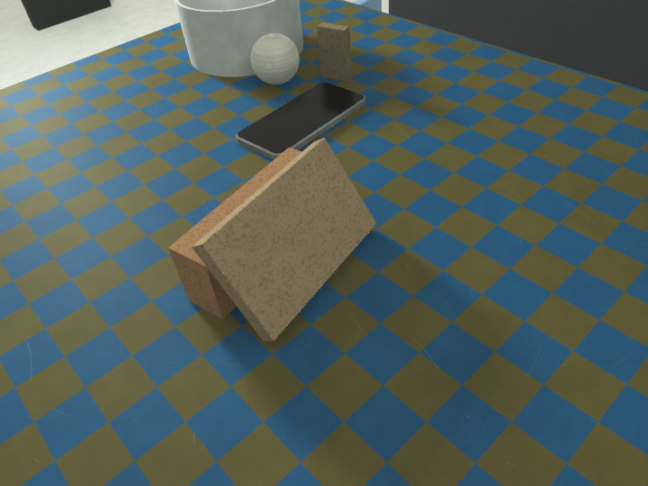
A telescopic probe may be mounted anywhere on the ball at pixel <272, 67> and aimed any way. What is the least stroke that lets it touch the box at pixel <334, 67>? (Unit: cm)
2.4 cm.

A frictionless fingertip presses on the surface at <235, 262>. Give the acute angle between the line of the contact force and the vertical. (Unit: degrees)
56 degrees.

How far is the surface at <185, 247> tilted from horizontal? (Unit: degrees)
0 degrees.

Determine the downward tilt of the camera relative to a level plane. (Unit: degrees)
43 degrees.

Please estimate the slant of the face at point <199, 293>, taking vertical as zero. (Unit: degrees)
0 degrees.

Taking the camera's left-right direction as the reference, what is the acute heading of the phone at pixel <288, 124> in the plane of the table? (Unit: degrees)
48 degrees.

